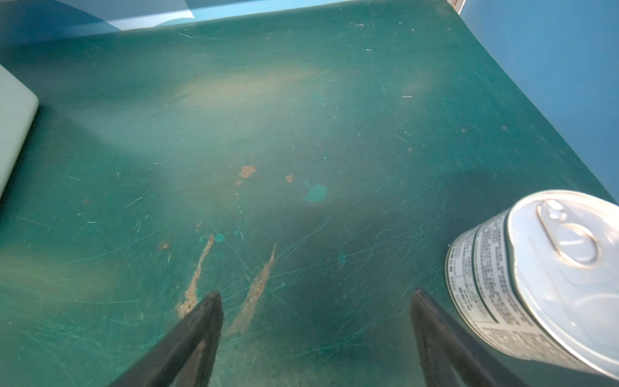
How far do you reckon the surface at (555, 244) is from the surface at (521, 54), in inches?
10.7 inches.

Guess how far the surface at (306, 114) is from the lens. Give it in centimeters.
23.5 centimeters.

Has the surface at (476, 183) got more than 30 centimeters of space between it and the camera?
No.

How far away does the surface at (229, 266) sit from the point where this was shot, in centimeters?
16.4 centimeters.

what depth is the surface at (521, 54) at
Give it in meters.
0.265 meters.

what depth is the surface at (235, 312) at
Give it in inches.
5.9 inches.

